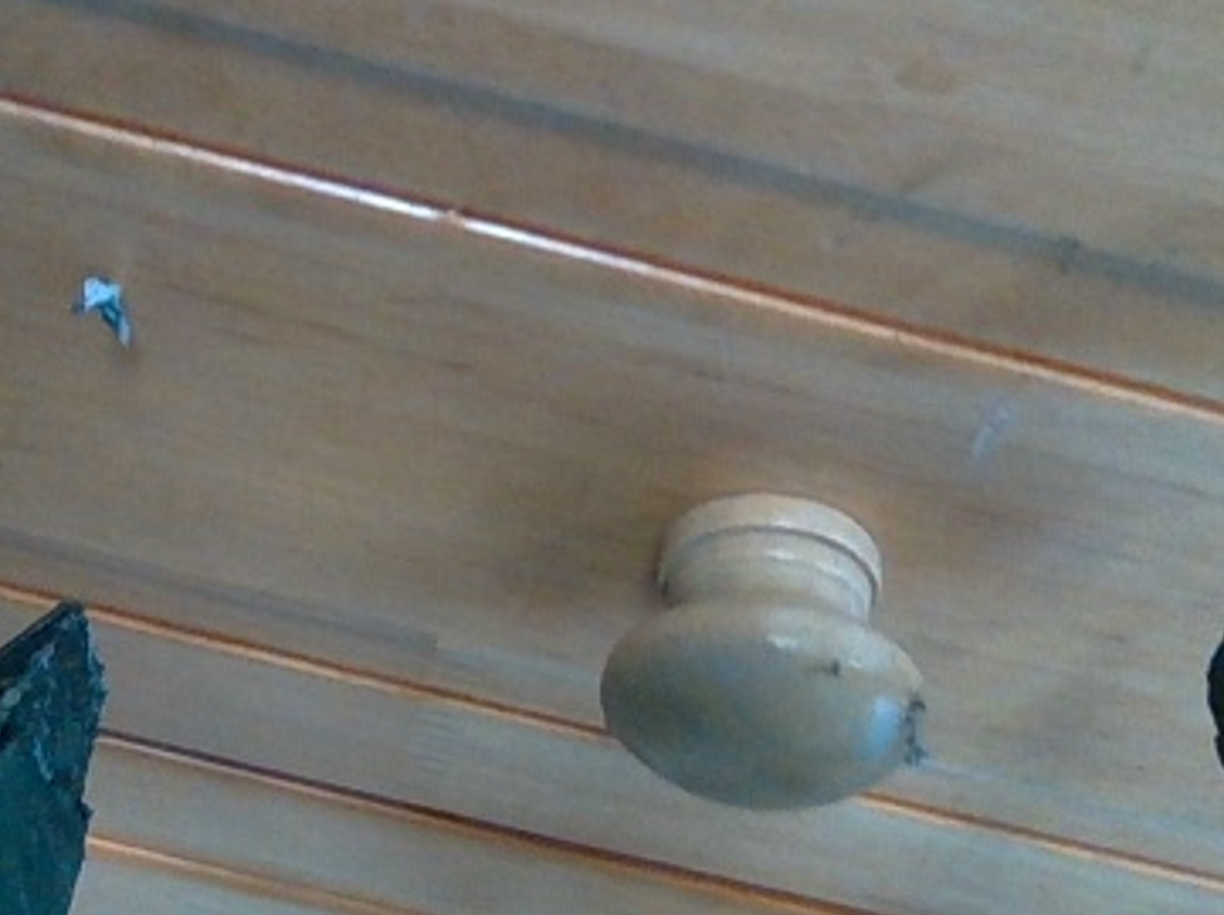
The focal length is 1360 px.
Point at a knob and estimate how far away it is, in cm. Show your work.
Position in the image: (764, 693)
Edges: (761, 496), (761, 808)
Apparent size = 808 - 496 = 312 px
Actual size ≈ 2.5 cm
Depth = focal length * actual size / apparent size = 1360 * 2.5 / 312 = 10.9 cm
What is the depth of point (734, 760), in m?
0.106
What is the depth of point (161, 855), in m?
0.200
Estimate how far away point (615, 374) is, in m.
0.103
